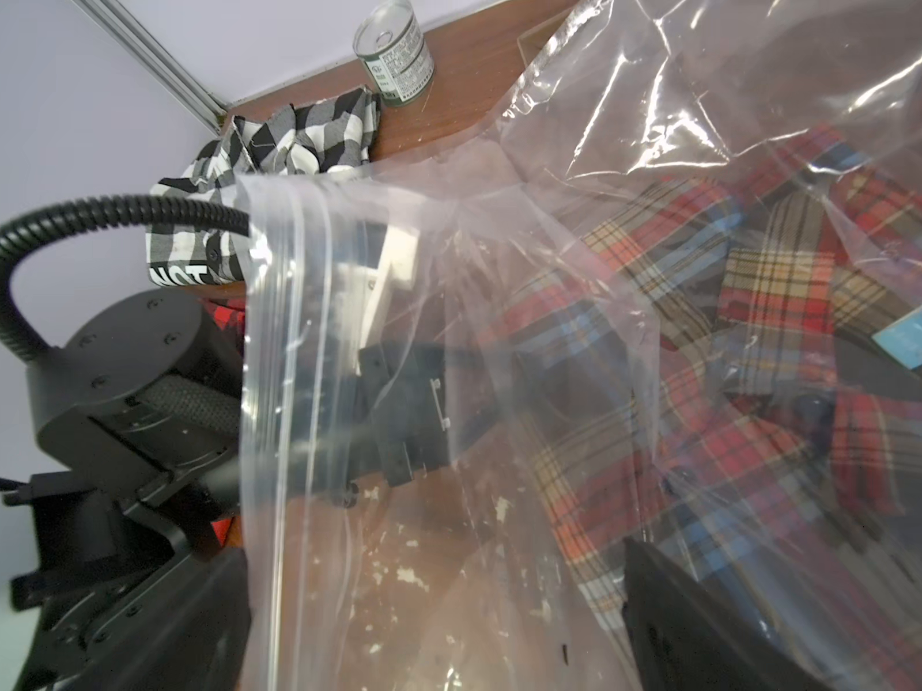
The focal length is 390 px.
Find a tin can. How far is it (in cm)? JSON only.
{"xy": [389, 41], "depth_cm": 46.5}
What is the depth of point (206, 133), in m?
0.74
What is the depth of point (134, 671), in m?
0.07
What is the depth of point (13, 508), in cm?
16.5
